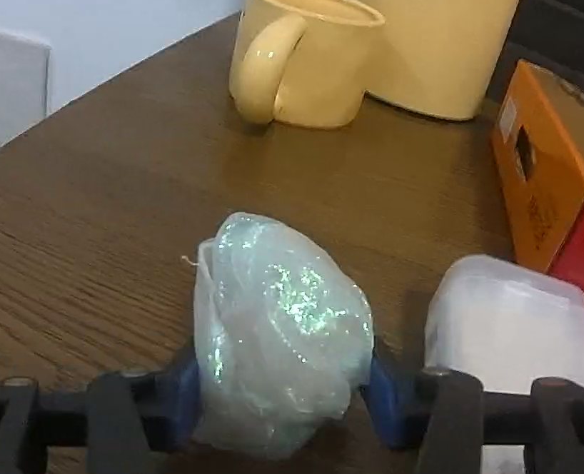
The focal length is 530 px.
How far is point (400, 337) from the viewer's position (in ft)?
0.693

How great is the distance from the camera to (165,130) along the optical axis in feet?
0.996

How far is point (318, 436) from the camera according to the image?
164mm

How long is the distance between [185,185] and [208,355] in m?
0.155

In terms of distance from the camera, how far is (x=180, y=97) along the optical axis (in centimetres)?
34.3

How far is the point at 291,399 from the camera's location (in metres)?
0.119

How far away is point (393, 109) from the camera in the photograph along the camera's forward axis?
0.418 metres

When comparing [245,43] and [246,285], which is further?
[245,43]

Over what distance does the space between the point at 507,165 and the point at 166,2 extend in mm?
556

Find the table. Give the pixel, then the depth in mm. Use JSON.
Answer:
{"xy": [20, 256], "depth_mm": 196}

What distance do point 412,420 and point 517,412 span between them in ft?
0.070

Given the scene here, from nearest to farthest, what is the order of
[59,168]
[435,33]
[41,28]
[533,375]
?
1. [533,375]
2. [59,168]
3. [435,33]
4. [41,28]

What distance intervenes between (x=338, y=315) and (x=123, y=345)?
0.286 ft

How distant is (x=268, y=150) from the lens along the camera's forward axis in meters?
0.311

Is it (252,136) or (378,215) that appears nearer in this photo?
(378,215)

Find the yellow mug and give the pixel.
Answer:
(302, 63)

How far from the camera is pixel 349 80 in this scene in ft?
1.108

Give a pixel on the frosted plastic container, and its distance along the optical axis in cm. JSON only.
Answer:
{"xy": [509, 320], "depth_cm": 16.8}

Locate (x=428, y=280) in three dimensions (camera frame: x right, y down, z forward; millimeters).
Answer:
(65, 21, 246)

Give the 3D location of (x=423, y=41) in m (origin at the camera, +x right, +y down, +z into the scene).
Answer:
(0.102, -0.151, 0.384)
